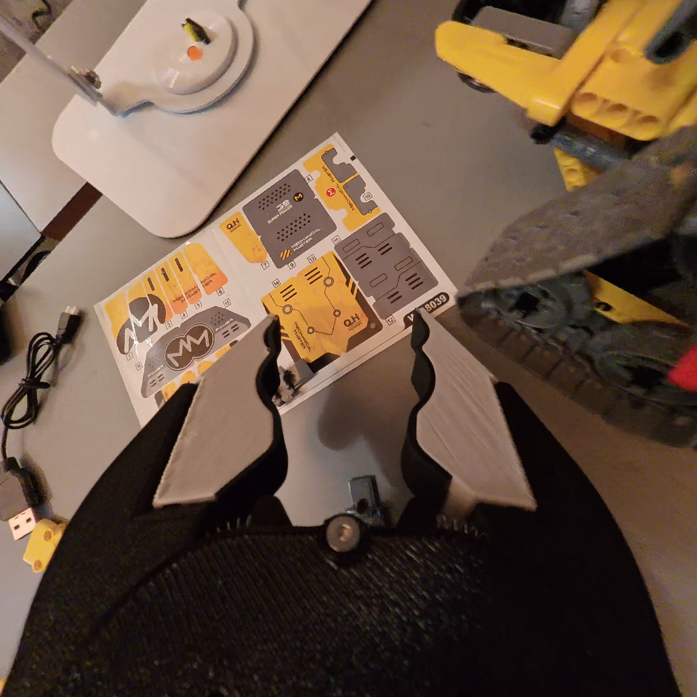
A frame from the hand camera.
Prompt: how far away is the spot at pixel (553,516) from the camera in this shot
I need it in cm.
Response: 5.9 centimetres.

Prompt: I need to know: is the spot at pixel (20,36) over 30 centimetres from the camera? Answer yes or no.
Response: No.

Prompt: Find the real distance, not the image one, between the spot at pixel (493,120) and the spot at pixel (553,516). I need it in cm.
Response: 19.1 centimetres.

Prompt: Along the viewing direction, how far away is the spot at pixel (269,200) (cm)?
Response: 18.0 centimetres.

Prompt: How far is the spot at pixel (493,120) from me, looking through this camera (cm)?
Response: 15.9 centimetres.

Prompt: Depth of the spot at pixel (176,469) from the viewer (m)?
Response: 0.067 metres.

